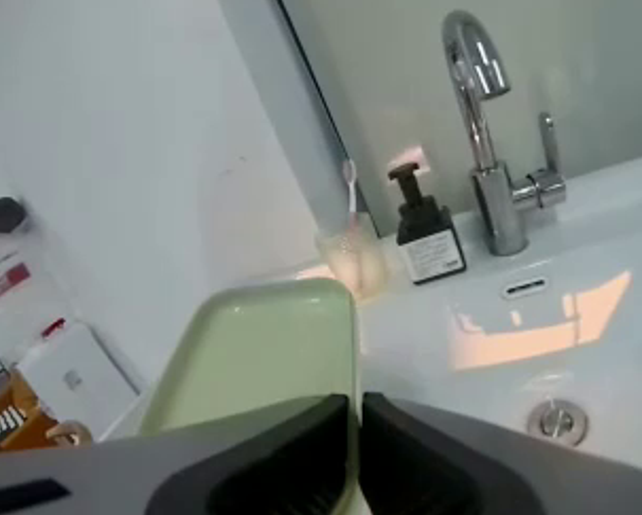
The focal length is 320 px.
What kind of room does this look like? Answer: It looks like a bathroom or washroom, with a white sink and a mirror.
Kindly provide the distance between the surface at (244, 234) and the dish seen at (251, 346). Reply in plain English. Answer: Estimated: 17.4 in.
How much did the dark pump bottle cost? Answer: The photo doesn't show a price, so I can't tell what it cost.
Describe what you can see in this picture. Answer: A gripper is at a pale green tray beside a white sink with a chrome faucet, a dark pump bottle and a toothbrush in a cup, with a few other items at the left edge.
